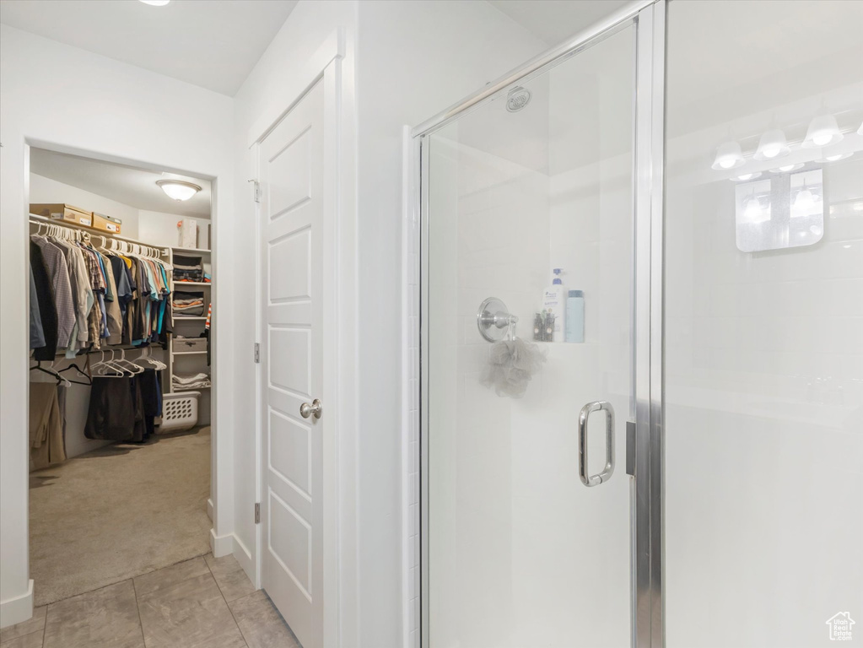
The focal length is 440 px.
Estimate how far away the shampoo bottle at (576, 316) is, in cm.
116.7
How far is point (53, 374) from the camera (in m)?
3.598
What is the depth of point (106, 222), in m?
4.102
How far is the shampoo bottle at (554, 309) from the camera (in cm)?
122.0
